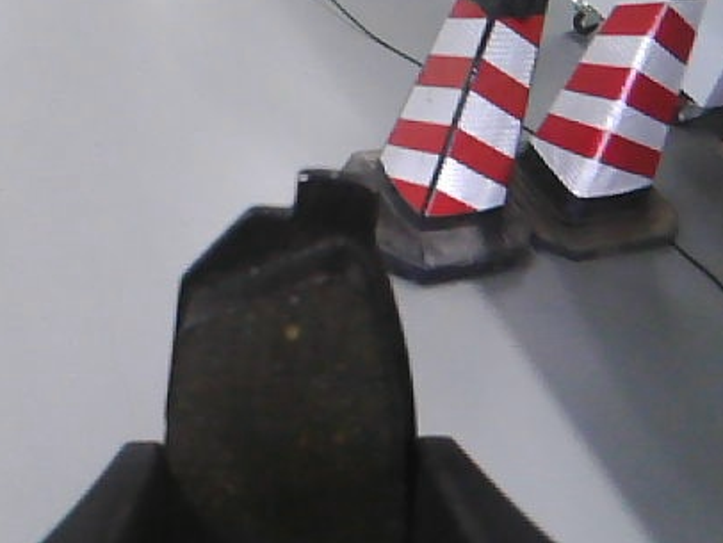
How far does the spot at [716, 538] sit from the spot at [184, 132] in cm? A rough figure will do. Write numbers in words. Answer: One hundred twenty-eight centimetres
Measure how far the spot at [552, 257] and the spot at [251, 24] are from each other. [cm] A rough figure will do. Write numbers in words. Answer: One hundred three centimetres
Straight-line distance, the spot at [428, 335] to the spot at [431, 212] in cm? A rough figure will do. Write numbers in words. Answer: Twenty-four centimetres
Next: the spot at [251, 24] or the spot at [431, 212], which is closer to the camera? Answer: The spot at [431, 212]
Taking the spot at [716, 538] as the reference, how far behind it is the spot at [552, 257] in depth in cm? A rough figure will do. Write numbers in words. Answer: Forty-two centimetres
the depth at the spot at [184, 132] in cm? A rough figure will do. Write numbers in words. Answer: One hundred ninety-one centimetres
